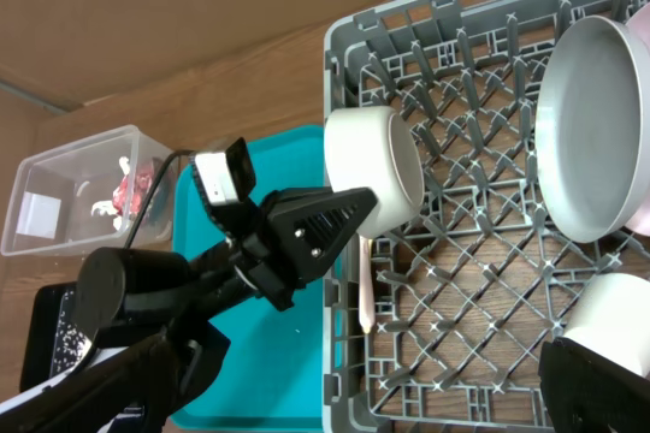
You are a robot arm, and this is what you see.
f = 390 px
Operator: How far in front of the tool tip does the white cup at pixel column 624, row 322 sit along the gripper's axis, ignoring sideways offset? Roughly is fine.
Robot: around 16cm
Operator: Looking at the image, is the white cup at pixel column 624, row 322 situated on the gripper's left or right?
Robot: right
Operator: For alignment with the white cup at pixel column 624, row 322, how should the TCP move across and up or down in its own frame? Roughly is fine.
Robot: 20cm to the right and 12cm down
